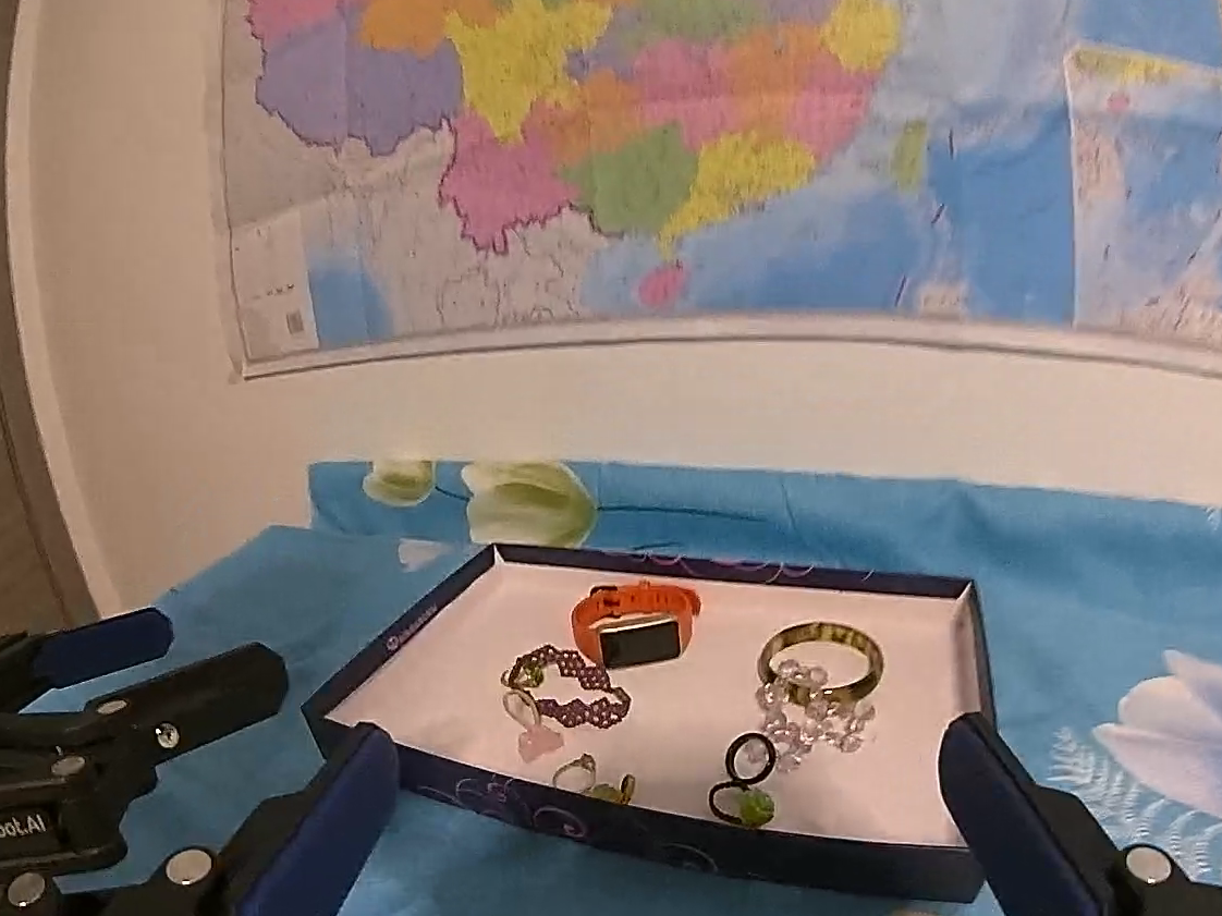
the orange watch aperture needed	6 cm.
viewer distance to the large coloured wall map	36 cm.
